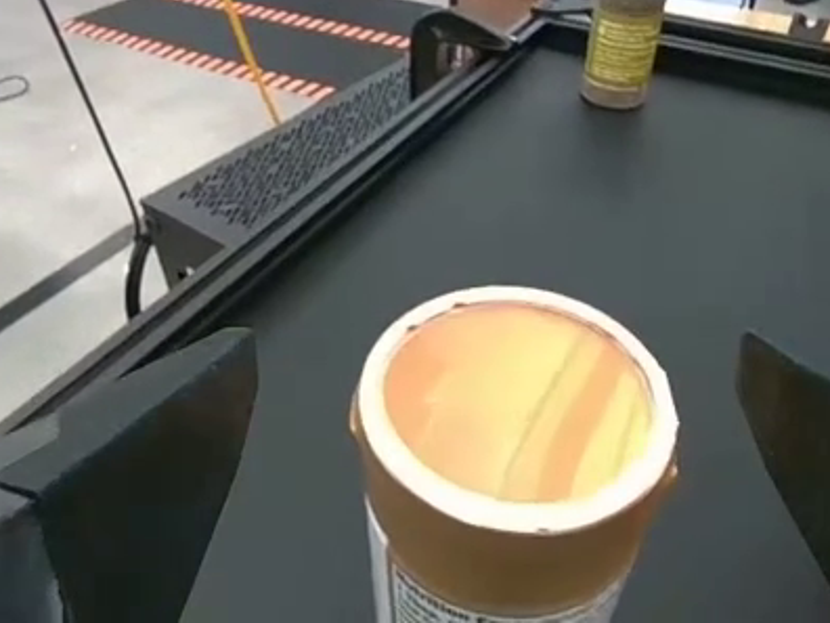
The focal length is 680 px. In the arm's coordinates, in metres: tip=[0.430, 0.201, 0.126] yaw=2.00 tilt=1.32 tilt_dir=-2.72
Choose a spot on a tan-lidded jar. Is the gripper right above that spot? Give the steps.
Tan-lidded jar: pixel (516, 412)
Spot straight below the gripper: (492, 449)
Gap right in the image ≈ 0.006 m
Gap up in the image ≈ 0.007 m
Image right, in the arm's axes = (cos(yaw), sin(yaw)) = (cos(2.00), sin(2.00)) = (-0.416, 0.909)
Image up, in the arm's axes = (-sin(yaw), cos(yaw)) = (-0.909, -0.416)
Move = gap right * image right + gap up * image up = 0.006 * (-0.416, 0.909) + 0.007 * (-0.909, -0.416) = (-0.009, 0.003) m
Target = tip + move = (0.430, 0.201) + (-0.009, 0.003) = (0.421, 0.204) m
Distance to move = sqrt((-0.009)^2 + 0.003^2) = 0.009 m
Lined up (within 0.02 m)? 0.009 < 0.02, so yes
